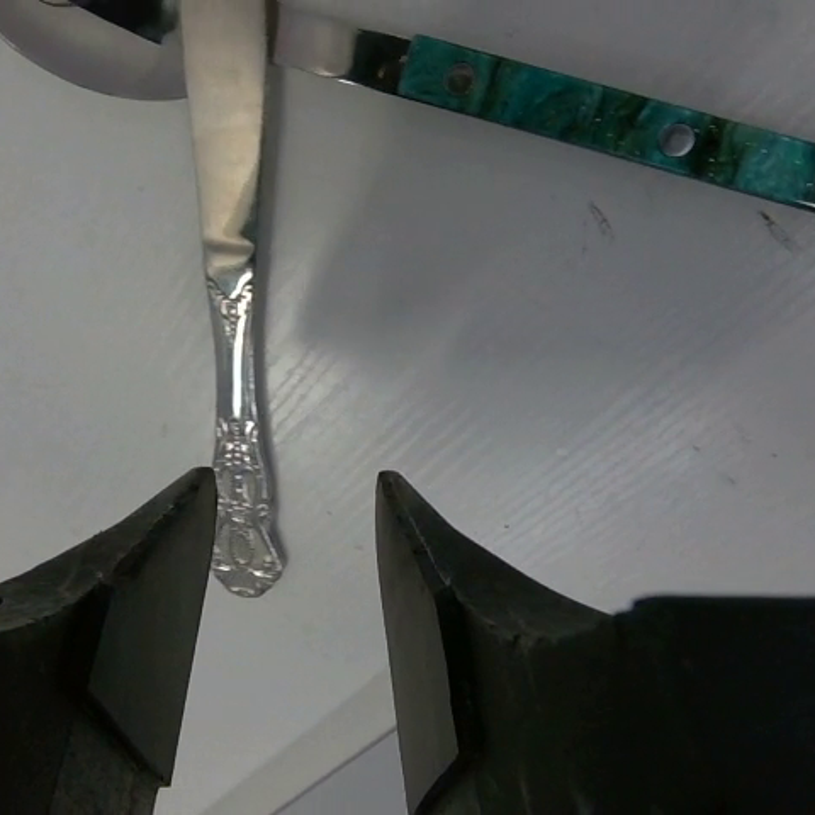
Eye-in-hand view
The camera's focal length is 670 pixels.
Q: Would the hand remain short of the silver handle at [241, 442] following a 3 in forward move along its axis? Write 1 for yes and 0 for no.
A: 0
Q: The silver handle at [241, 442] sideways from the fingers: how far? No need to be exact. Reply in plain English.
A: Taken left-right from the claw, the silver handle at [241, 442] is located 2 cm left.
